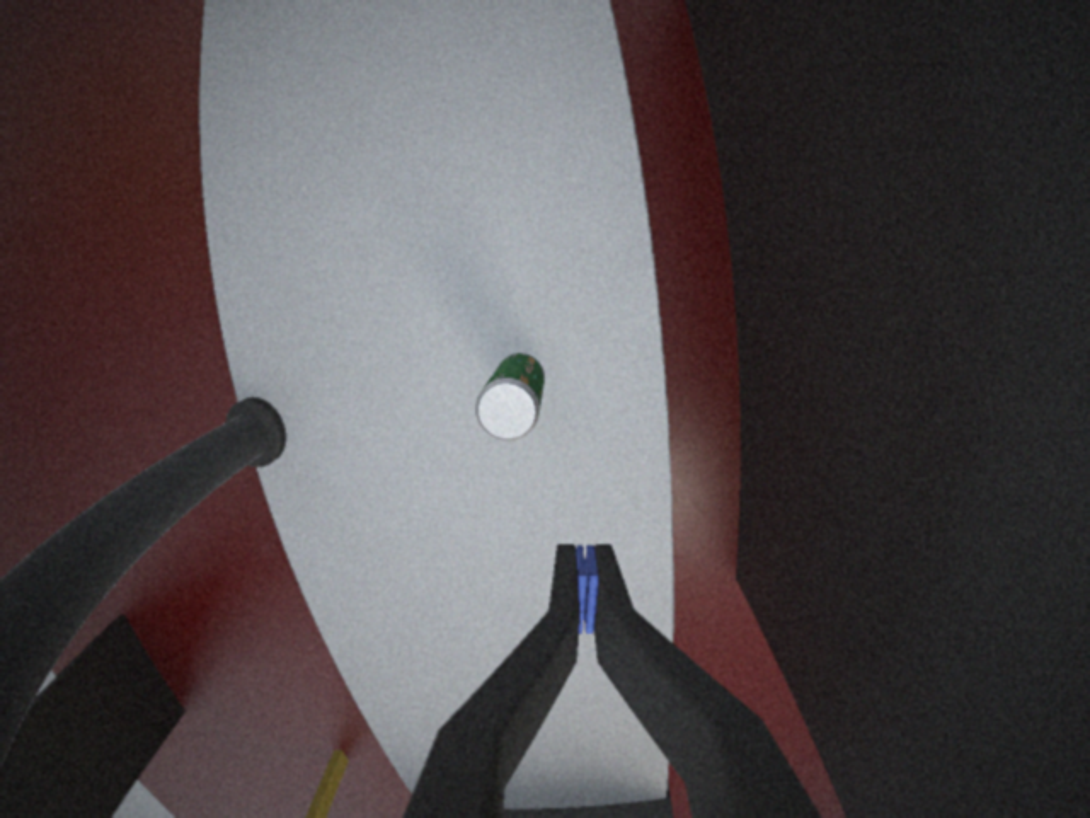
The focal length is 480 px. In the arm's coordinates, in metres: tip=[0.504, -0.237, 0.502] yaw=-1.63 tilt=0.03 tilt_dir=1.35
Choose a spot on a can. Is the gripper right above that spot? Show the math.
Can: pixel (511, 397)
Where the gripper would land: (568, 344)
Offset right in the image ≈ -0.046 m
Offset up in the image ≈ -0.025 m
Image right, in the arm's axes = (cos(yaw), sin(yaw)) = (cos(-1.63), sin(-1.63)) = (-0.059, -0.998)
Image up, in the arm's axes = (-sin(yaw), cos(yaw)) = (0.998, -0.059)
Move = offset right × image right + offset up × image up = -0.046 × (-0.059, -0.998) + (-0.025) × (0.998, -0.059) = (-0.022, 0.047) m
New position = tip + move = (0.504, -0.237) + (-0.022, 0.047) = (0.482, -0.190) m
Length of the move = √((-0.022)² + 0.047²) = 0.052 m
Lined up (within 0.02 m)? 0.052 ≥ 0.02, so no
